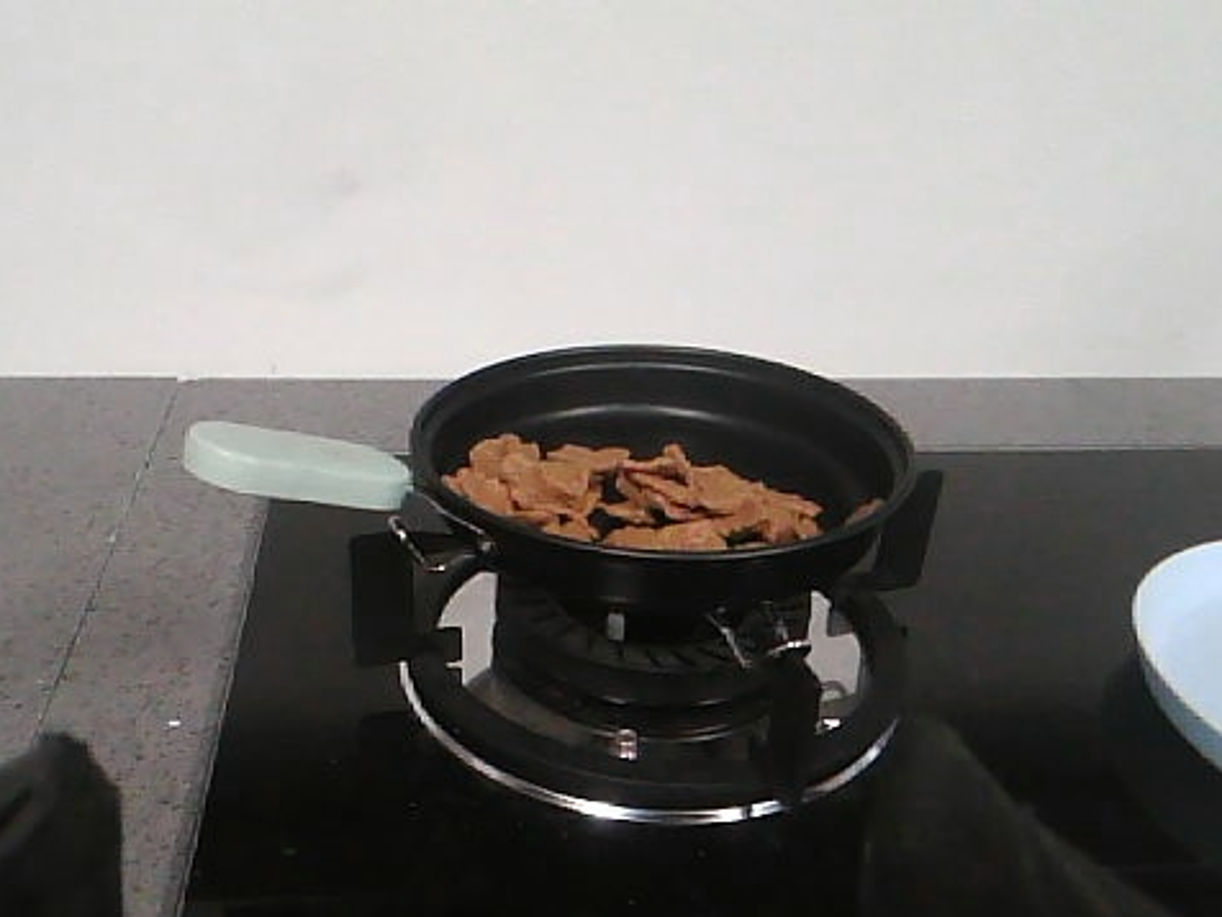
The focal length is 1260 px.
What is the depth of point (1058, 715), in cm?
43.5
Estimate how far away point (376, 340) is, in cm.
67.1
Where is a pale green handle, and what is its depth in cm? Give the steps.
Pixel: (250, 461)
Opposite edges: (187, 450), (410, 485)
Apparent size = sqrt((410 - 187)^2 + (485 - 450)^2) = 226 px
True size: about 6.2 cm
Depth = focal length * true size / apparent size = 1260 * 6.2 / 226 = 34.6 cm
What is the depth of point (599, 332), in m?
0.680
